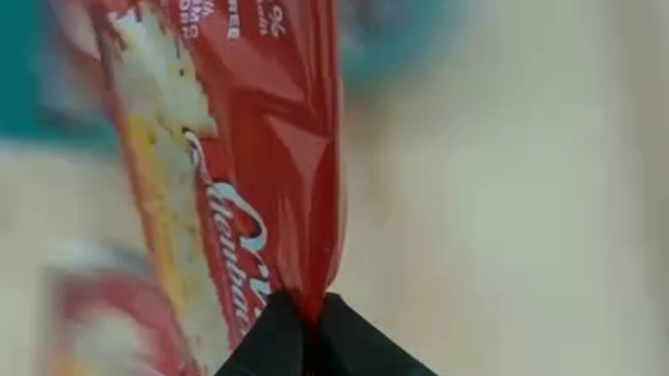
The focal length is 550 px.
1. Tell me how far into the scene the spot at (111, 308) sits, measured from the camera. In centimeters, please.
~32.6 centimeters.
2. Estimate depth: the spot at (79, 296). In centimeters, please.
~33.3 centimeters.
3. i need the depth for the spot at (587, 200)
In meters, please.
~0.273 meters.
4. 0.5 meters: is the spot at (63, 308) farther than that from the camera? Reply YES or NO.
NO.
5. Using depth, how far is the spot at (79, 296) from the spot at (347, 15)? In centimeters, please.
~23.9 centimeters.
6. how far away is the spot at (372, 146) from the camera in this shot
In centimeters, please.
~30.2 centimeters.
